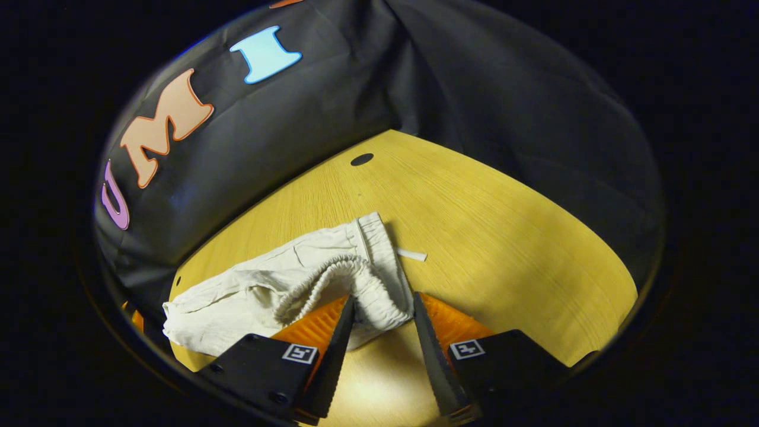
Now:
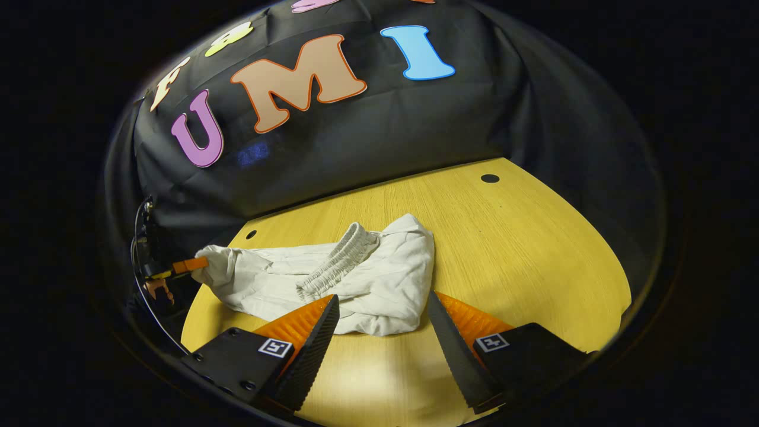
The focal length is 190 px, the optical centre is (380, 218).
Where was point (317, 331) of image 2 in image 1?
on the gripper
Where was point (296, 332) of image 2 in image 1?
on the gripper
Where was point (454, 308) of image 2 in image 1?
on the gripper
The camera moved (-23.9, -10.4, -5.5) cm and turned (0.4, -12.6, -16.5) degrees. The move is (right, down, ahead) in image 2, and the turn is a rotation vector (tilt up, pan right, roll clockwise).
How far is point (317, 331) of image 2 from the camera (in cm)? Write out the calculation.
In image 1: it moves with the camera, so can't triangulate
Depth by eye ≈ 9.0 cm
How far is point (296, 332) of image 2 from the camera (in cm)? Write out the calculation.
In image 1: it moves with the camera, so can't triangulate
Depth by eye ≈ 8.6 cm
